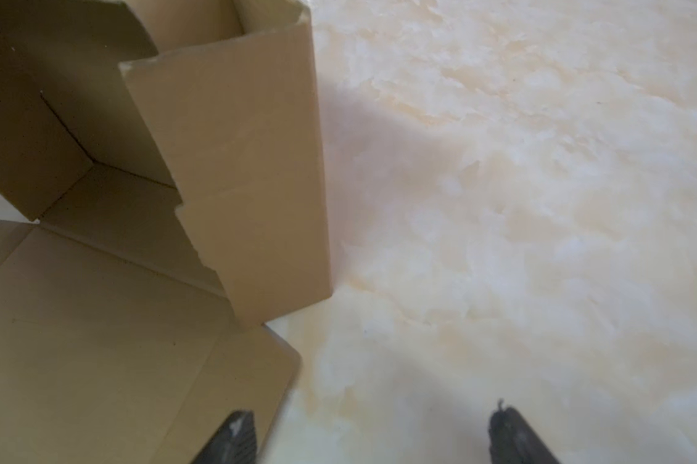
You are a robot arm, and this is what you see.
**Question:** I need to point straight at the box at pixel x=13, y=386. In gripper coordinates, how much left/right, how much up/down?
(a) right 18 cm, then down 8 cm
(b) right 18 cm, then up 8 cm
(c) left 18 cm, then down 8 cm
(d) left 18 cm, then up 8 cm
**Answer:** (c) left 18 cm, then down 8 cm

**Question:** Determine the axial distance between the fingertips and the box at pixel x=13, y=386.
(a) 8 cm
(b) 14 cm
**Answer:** (a) 8 cm

